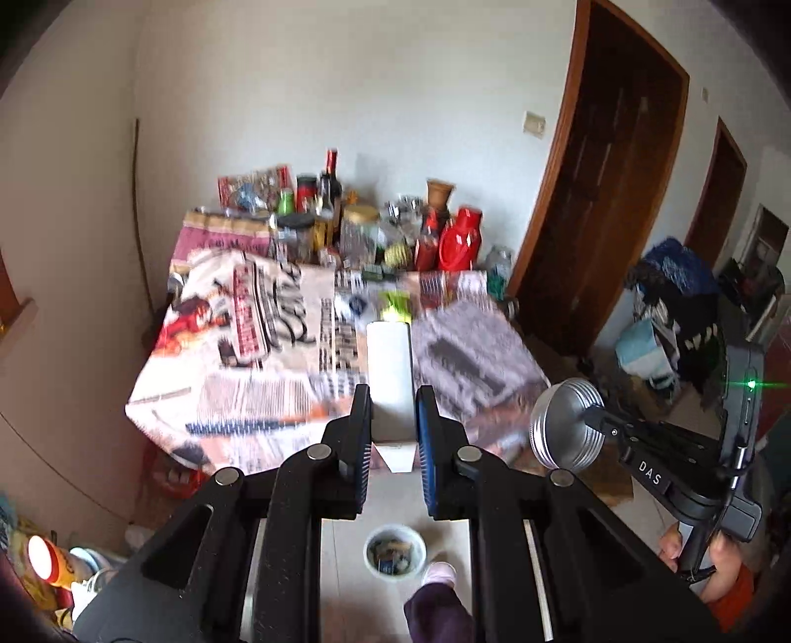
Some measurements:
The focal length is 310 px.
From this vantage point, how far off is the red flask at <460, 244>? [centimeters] 74.0 centimeters
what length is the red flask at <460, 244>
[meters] 0.171 meters
